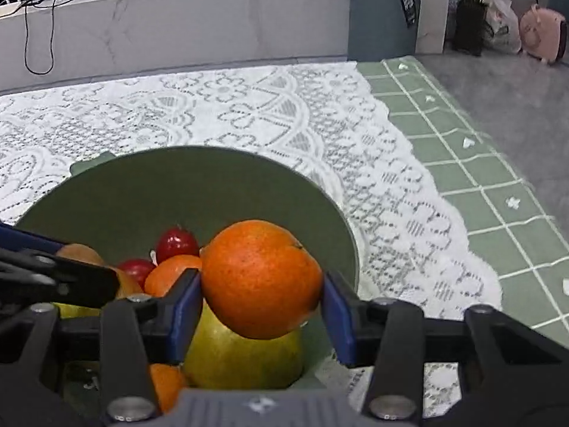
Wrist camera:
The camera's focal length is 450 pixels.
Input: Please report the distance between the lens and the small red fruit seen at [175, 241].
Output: about 29.7cm
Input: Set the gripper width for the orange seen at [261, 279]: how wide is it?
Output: about 3.5cm
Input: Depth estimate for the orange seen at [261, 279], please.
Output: about 13.2cm
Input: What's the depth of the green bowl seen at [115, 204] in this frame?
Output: about 29.7cm
